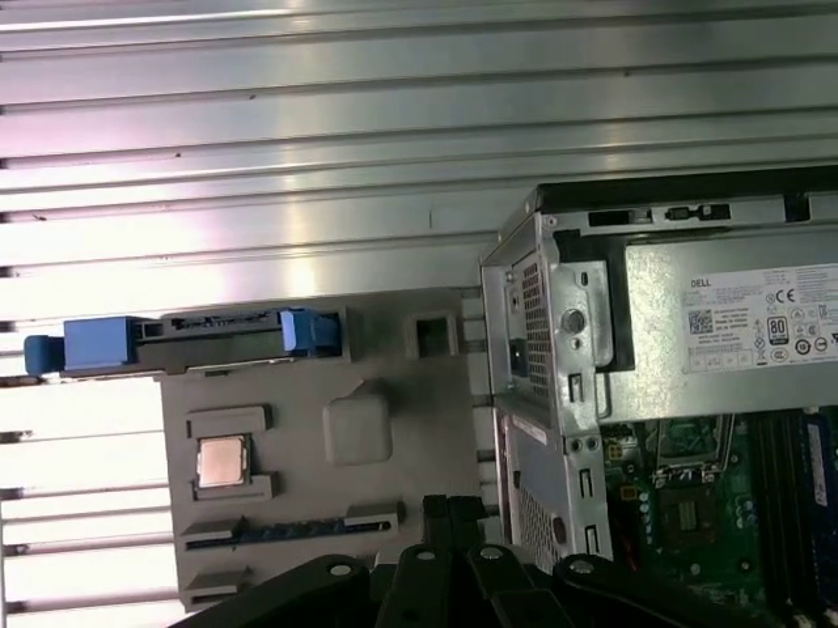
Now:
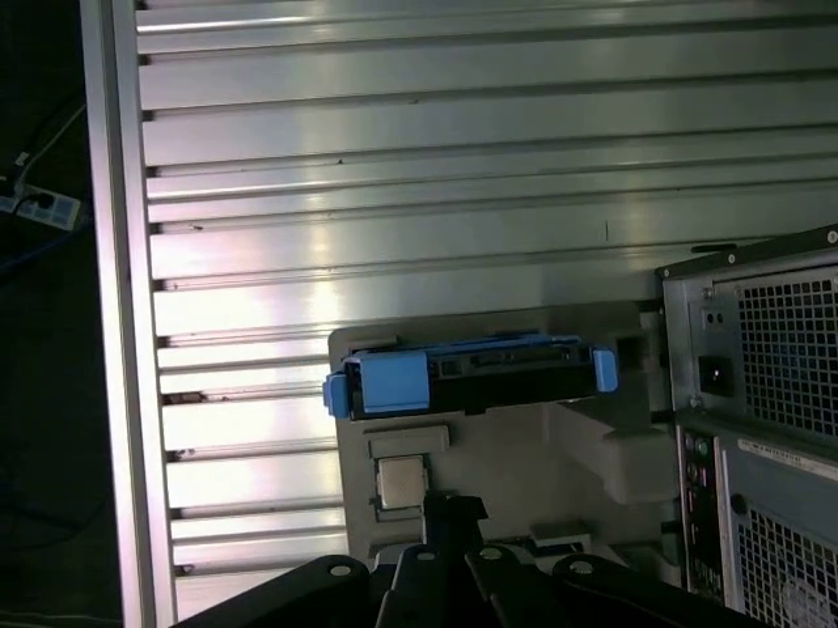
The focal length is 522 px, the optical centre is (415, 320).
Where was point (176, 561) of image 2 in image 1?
[7, 541]
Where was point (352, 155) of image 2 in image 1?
[191, 148]
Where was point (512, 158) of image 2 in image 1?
[342, 151]
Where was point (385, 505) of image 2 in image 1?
[203, 484]
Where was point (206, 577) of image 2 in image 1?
[37, 557]
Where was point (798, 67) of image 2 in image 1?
[621, 64]
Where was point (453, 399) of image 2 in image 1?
[155, 359]
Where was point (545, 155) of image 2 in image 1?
[373, 147]
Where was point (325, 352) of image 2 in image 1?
hidden
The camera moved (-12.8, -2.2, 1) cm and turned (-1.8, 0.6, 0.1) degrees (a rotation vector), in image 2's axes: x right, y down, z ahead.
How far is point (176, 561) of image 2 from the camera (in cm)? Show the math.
In image 1: (7, 541)
Lens distortion: small
With the camera's turn undone = (7, 541) rotated by (1.8, -0.6, -0.1) degrees = (4, 524)
Shift in x = 4 − 176 = -172 px
Pixels from centre = 4 − 415 = -411 px
Depth = (focal length × move right − pixels from centre × move ahead) ÷ shift = (522 × (-12.8) − (-411) × 1) ÷ (-172) = (-6681.6 − (-411)) ÷ (-172) = -6270.6 ÷ (-172) = 36.5 cm
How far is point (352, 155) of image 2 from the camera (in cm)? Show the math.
In image 1: (191, 148)
Lens distortion: small
With the camera's turn undone = (191, 148) rotated by (1.8, -0.6, -0.1) degrees = (182, 129)
Shift in x = 182 − 352 = -170 px
Pixels from centre = 182 − 415 = -233 px
Depth = (focal length × move right − pixels from centre × move ahead) ÷ shift = (522 × (-12.8) − (-233) × 1) ÷ (-170) = (-6681.6 − (-233)) ÷ (-170) = -6448.6 ÷ (-170) = 37.9 cm
